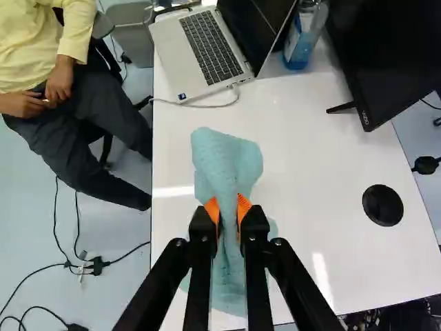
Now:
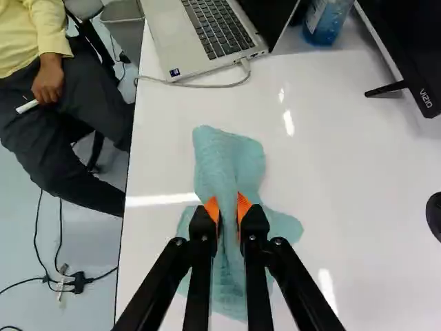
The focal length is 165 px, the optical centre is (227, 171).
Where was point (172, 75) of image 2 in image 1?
[180, 98]
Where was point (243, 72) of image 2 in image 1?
[234, 95]
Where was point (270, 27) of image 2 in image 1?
[255, 57]
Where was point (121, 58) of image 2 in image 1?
[123, 59]
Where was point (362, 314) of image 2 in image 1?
[310, 265]
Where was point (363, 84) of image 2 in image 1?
[327, 102]
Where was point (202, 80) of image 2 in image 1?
[203, 101]
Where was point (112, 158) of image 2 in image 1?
[121, 156]
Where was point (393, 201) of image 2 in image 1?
[339, 191]
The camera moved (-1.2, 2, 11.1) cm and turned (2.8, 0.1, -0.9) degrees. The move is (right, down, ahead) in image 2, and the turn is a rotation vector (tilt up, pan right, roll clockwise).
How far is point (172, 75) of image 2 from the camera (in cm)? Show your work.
Same point in image 1: (180, 98)
Lens distortion: small
Without the rotation = (180, 98) rotated by (-2.8, -0.1, 0.9) degrees = (182, 107)
Parallax in y = 107 − 75 = 32 px
Pixels from centre = 107 − 171 = -64 px
Depth = (focal length × move down − pixels from centre × move ahead) / parallax = (165 × 2 − (-64) × 11.1) / 32 = (330 − (-710.4)) / 32 = 1040.4 / 32 = 32.5 cm
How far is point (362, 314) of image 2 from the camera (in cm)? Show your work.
Same point in image 1: (310, 265)
Lens distortion: too large to triangulate
Depth ≈ 20.1 cm
